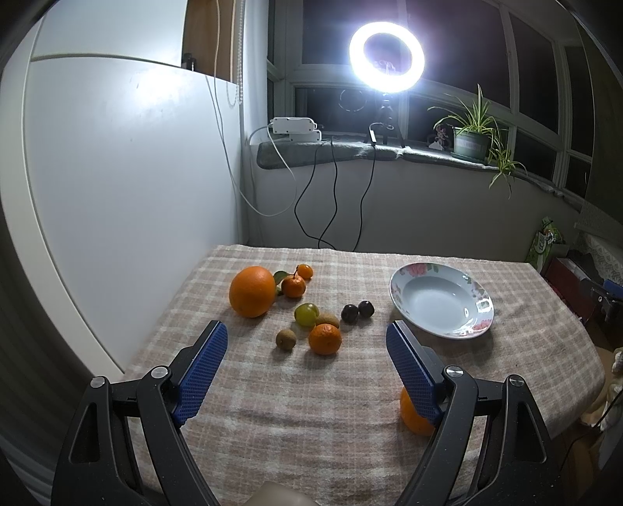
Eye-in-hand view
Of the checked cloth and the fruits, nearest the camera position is the checked cloth.
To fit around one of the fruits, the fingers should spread 1.3 in.
